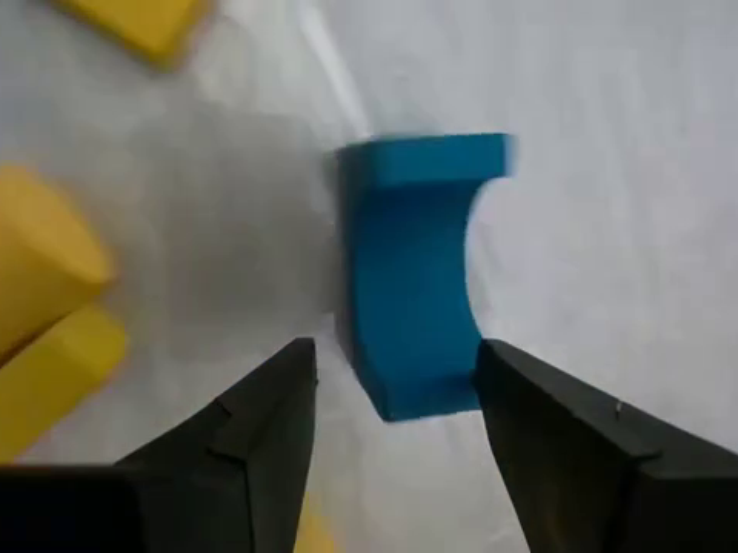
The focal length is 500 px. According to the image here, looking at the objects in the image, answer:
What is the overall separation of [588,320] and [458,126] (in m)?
0.070

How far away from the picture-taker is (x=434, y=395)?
0.371 feet

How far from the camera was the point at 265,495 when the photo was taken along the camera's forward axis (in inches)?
2.55

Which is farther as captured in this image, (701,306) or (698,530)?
(701,306)

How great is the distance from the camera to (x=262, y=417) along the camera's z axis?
69 mm

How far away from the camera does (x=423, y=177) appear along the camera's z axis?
0.101 meters

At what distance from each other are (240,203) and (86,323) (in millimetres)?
44

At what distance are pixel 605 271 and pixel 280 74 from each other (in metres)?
0.106

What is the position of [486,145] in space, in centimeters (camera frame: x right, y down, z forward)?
(2.4, -2.7, 10.3)

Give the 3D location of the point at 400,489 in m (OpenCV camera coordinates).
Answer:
(0.009, 0.063, 0.149)

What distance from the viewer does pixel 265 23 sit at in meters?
0.115

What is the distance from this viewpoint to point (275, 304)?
129 millimetres

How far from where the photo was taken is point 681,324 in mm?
161

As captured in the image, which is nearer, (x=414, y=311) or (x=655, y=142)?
(x=414, y=311)

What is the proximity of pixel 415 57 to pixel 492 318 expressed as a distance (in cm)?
7.3

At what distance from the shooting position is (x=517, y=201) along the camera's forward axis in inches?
5.49

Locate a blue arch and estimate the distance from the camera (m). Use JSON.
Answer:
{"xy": [415, 271], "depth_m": 0.122}

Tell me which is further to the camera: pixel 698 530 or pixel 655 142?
pixel 655 142
